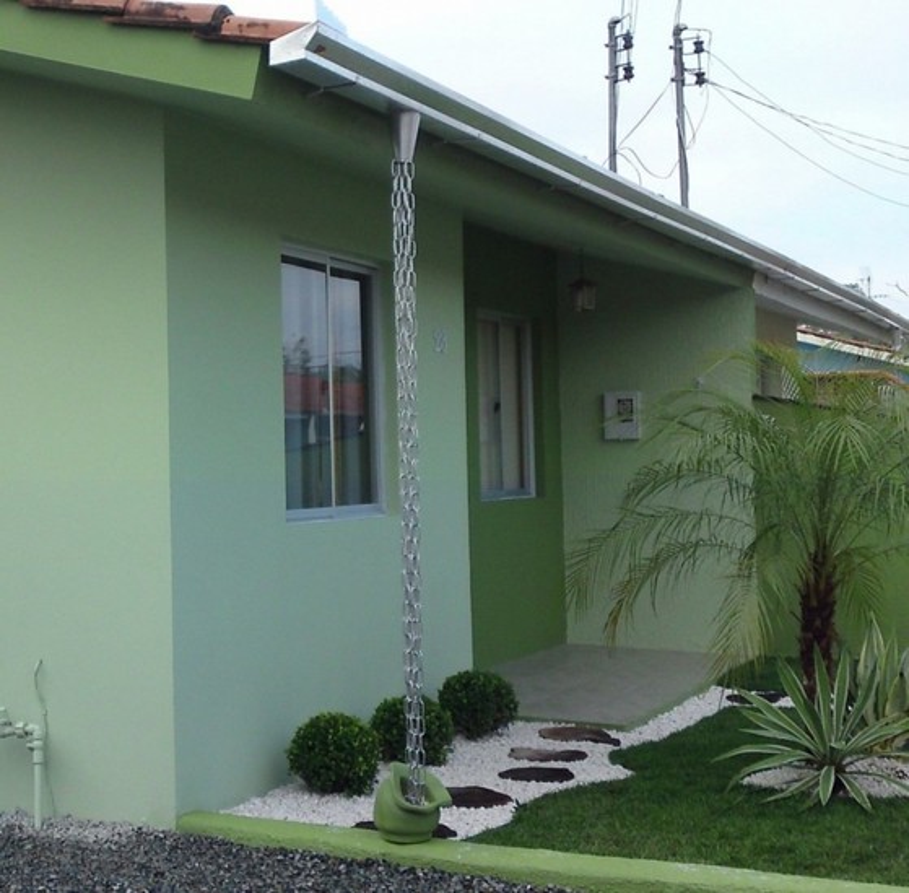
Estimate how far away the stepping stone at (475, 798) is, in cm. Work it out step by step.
Endpoints: (450, 798), (511, 798)
Physical size ≈ 31.1 cm
Size in the image = 511 − 450 = 61 px
Focal length ≈ 1300 px
Depth = focal length × physical size / size in the image = 1300 × 31.1 / 61 = 662.8 cm
